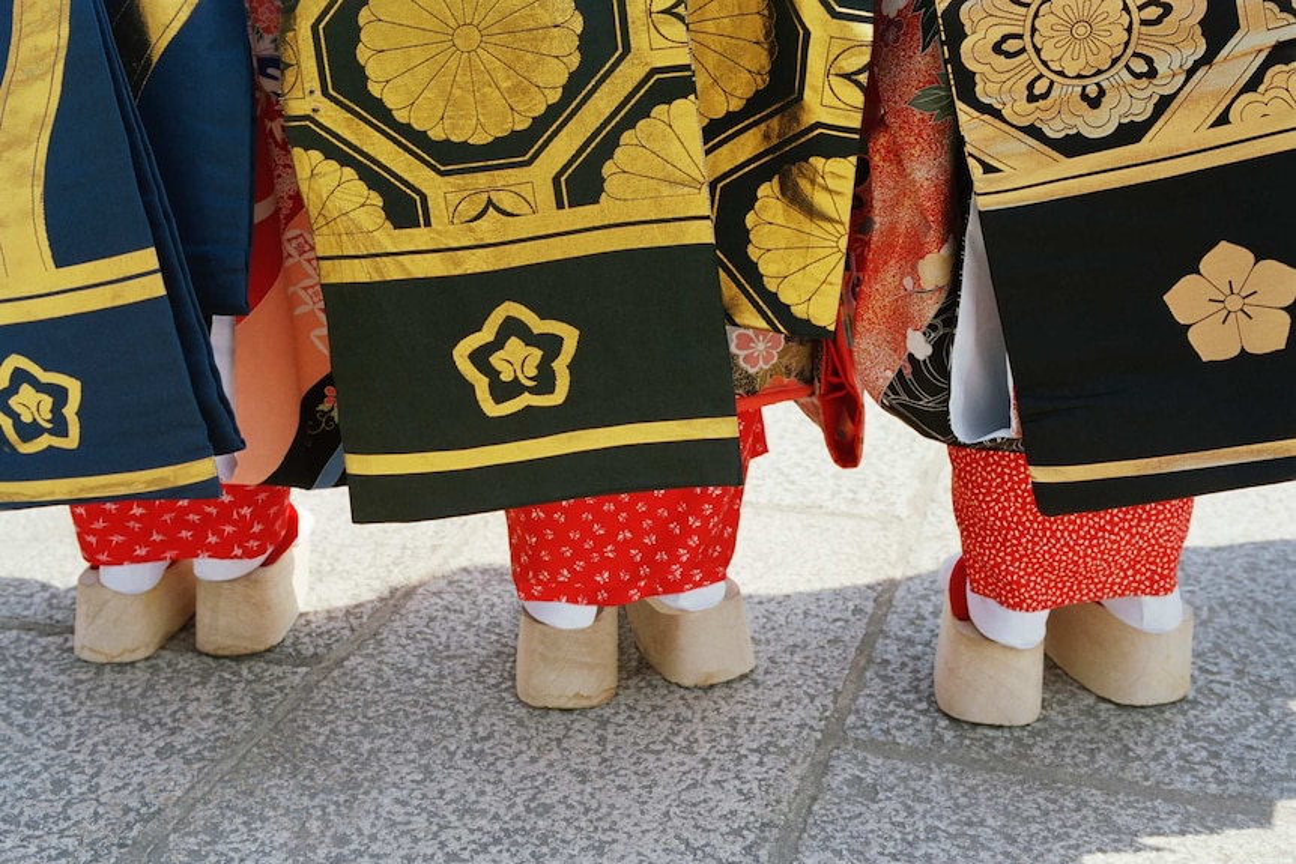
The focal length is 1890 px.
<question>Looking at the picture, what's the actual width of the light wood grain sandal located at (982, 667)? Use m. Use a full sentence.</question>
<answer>The width across the light wood grain sandal located at (982, 667) works out to 0.10 meters.</answer>
